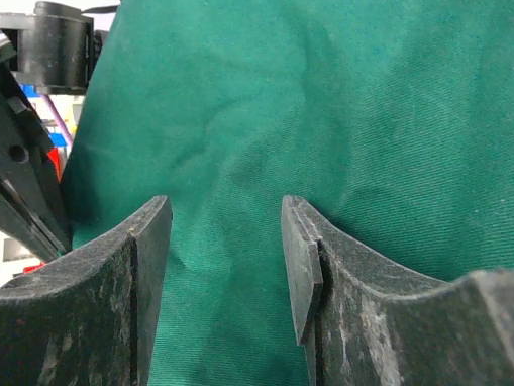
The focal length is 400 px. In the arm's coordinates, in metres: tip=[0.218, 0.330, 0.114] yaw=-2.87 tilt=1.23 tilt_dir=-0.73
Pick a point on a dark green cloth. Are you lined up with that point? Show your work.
Dark green cloth: pixel (362, 63)
Where the gripper would land if it went straight down: (266, 199)
Gap right in the picture ≈ 0.038 m
Gap up in the picture ≈ 0.048 m
Picture right, in the arm's axes = (cos(yaw), sin(yaw)) = (cos(-2.87), sin(-2.87)) = (-0.963, -0.268)
Picture up, in the arm's axes = (-sin(yaw), cos(yaw)) = (0.268, -0.963)
Move = gap right · picture right + gap up · picture up = 0.038 · (-0.963, -0.268) + 0.048 · (0.268, -0.963) = (-0.024, -0.056) m
New position = tip + move = (0.218, 0.330) + (-0.024, -0.056) = (0.194, 0.274) m
Distance to move = √((-0.024)² + (-0.056)²) = 0.061 m
Lined up (within 0.02 m)? 0.061 ≥ 0.02, so no
